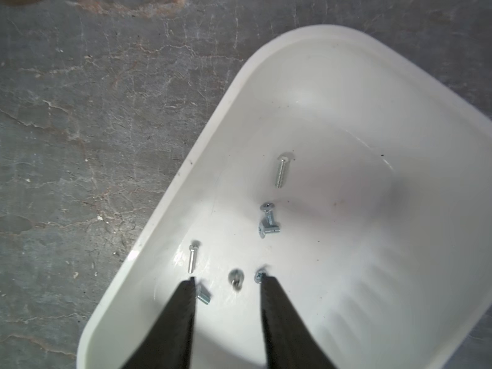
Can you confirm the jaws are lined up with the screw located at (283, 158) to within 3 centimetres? no
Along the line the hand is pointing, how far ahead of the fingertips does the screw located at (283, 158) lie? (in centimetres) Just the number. 9.0
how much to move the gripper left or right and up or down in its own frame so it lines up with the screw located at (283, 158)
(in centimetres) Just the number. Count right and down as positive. (4.2, -2.7)
